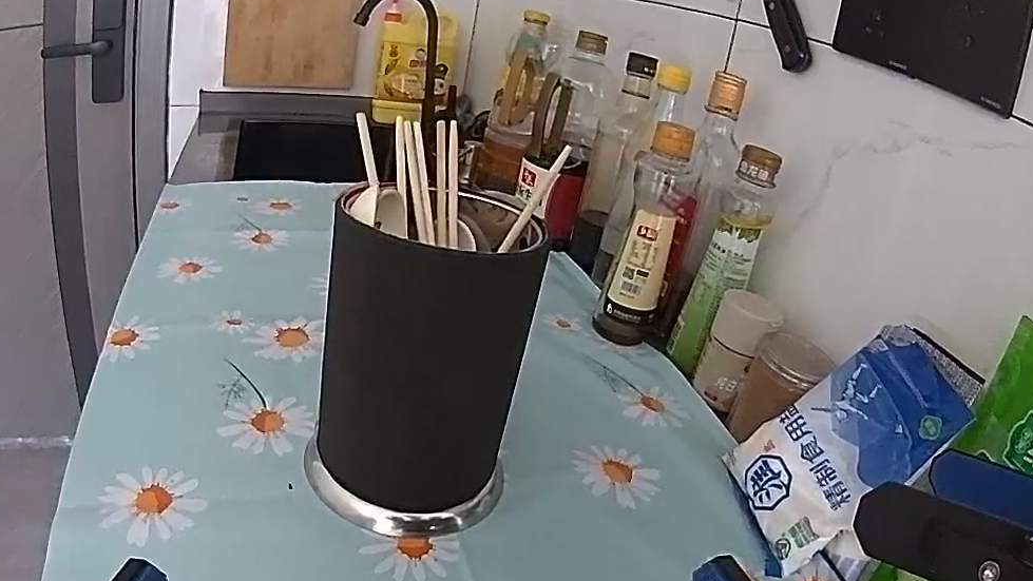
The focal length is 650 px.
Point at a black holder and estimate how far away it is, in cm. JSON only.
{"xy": [427, 329], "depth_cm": 29.2}
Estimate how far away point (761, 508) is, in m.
0.388
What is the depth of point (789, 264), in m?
0.487
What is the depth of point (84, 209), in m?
1.224
